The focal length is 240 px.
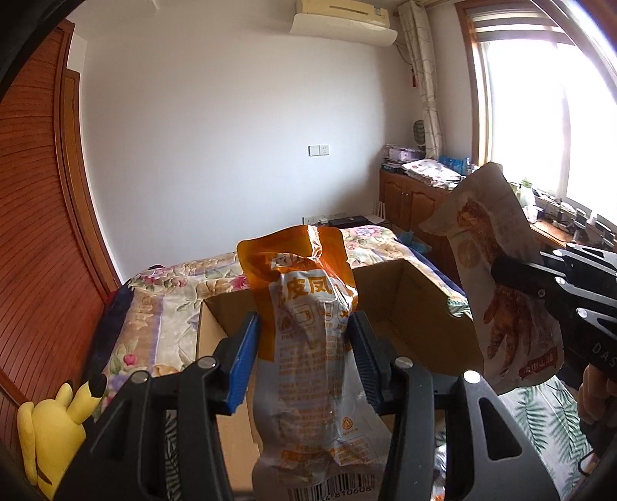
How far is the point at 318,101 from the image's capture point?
157.2 cm

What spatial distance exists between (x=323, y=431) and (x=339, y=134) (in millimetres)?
2003

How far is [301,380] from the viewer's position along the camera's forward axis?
9.6cm

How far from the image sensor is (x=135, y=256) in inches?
65.33

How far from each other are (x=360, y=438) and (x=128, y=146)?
2.00 m

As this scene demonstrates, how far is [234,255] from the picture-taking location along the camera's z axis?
3.819ft

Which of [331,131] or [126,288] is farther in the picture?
[331,131]

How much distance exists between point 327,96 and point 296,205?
961 millimetres

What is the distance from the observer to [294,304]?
0.364 feet

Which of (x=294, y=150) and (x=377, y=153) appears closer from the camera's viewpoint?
(x=294, y=150)

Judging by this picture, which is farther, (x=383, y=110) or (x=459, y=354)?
(x=383, y=110)

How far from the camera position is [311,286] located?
115 mm

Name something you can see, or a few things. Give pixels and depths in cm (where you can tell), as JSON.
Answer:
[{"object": "palm-leaf sheet", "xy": [548, 420]}, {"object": "yellow plush toy", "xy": [50, 432]}, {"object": "open cardboard box", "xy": [420, 308], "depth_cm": 31.3}]

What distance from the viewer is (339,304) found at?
11.3 cm

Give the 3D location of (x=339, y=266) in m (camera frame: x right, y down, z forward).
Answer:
(0.018, 0.006, 0.133)

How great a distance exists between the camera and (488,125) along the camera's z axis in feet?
3.90

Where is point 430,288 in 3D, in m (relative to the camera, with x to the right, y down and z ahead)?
(0.171, 0.045, 0.294)

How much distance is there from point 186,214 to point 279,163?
83.0 cm
